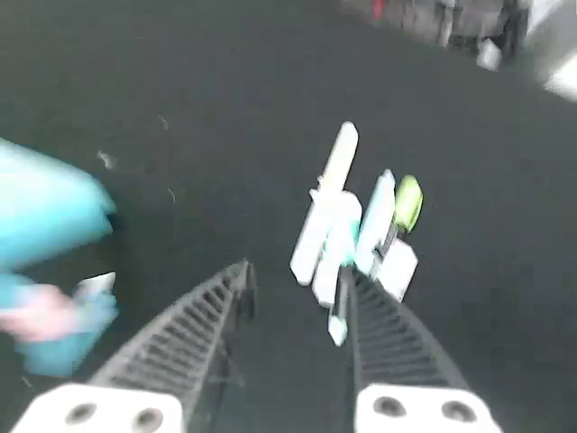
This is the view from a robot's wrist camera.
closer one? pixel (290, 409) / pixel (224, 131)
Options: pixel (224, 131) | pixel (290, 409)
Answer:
pixel (290, 409)
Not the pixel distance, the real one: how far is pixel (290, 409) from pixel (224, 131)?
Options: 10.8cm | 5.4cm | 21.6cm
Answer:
21.6cm
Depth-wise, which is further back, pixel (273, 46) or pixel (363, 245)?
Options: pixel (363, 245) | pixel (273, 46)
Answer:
pixel (273, 46)
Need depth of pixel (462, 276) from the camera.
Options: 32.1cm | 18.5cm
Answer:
32.1cm
